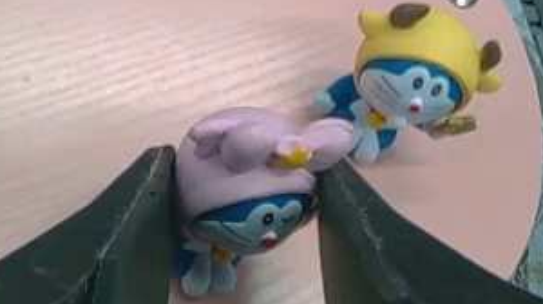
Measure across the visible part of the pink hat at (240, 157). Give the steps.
Real span ~ 3.4 cm
Opposite edges: (175, 173), (351, 131)
Span in pixels = sqrt((351 - 175)**2 + (173 - 131)**2) = 181 px
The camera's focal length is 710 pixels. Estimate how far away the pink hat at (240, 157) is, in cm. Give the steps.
Distance = focal length * real span / span in pixels = 710 * 3.4 / 181 = 13.3 cm
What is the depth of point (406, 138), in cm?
19.7
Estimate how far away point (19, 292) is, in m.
0.07
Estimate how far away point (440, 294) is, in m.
0.08
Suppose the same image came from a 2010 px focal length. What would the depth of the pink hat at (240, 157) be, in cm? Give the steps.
Distance = focal length * real span / span in pixels = 2010 * 3.4 / 181 = 37.8 cm
